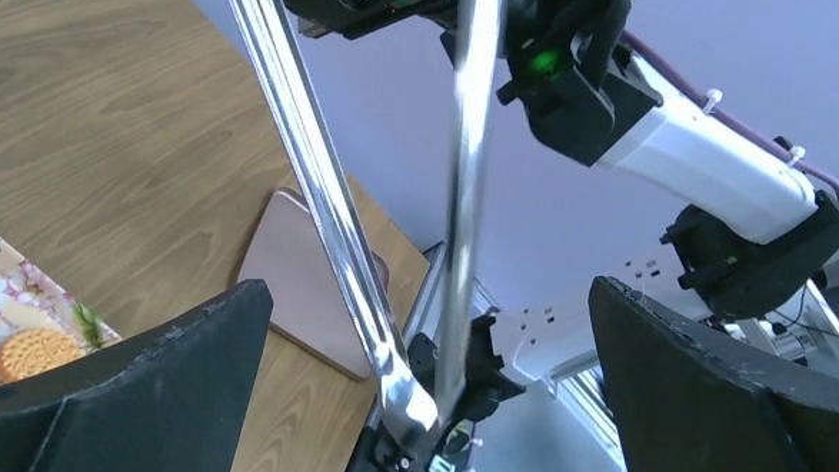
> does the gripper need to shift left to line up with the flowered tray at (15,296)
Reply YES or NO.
YES.
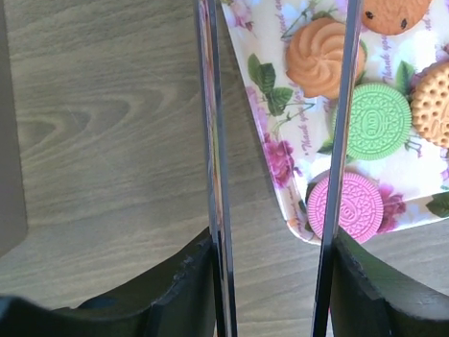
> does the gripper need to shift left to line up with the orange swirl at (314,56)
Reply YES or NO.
NO.
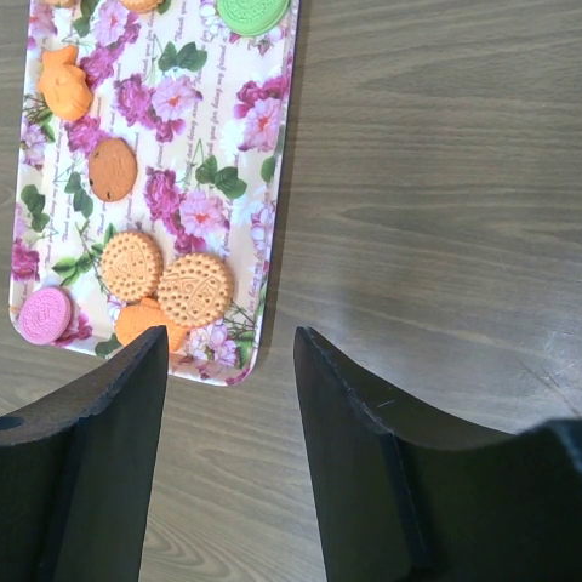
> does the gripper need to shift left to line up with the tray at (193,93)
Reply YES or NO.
YES.
